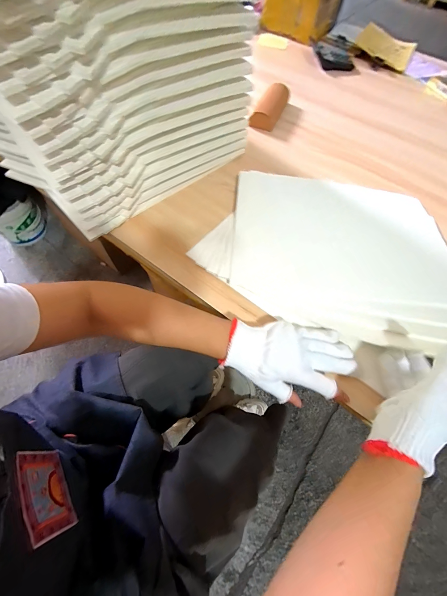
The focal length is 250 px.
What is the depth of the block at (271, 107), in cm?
62.5
